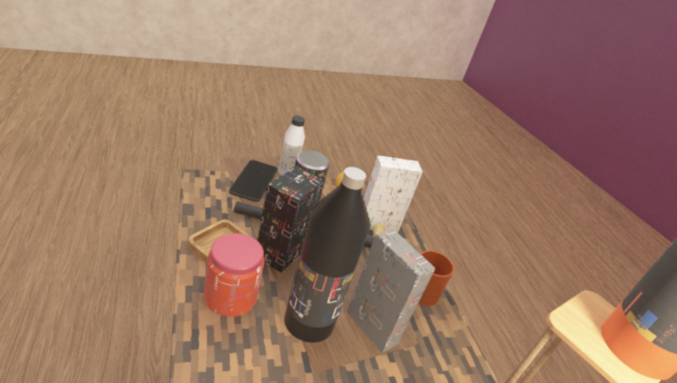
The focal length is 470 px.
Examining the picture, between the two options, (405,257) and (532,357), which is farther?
(405,257)

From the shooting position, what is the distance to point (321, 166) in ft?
3.311

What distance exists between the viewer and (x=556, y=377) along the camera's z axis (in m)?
2.049

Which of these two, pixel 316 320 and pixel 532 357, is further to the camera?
pixel 316 320

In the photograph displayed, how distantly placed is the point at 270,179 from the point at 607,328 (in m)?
0.771

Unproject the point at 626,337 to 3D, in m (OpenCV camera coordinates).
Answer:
(0.291, 0.147, 0.473)

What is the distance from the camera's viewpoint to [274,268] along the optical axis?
88.4cm

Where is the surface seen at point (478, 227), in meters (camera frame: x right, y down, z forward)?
(0.853, 0.221, 2.848)

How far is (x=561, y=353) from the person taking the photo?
2.171m

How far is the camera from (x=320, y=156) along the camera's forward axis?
1.041 meters

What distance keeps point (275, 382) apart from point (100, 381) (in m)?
1.168

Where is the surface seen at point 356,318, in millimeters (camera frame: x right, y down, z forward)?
(32, 224, 822)

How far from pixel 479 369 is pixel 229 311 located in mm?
438

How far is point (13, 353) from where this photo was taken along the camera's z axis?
1.572m

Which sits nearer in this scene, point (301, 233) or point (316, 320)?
point (316, 320)

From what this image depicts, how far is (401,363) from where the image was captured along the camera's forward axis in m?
0.781

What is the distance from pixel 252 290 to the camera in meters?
0.756

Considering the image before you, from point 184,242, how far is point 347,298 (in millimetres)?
326

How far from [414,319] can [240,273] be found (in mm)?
346

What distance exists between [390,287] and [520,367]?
0.762 feet

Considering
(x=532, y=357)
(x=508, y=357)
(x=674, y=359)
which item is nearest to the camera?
(x=674, y=359)

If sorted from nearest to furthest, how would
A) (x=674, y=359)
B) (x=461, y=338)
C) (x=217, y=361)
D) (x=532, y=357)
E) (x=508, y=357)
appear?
(x=674, y=359) < (x=532, y=357) < (x=217, y=361) < (x=461, y=338) < (x=508, y=357)

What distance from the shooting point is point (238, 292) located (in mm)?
738
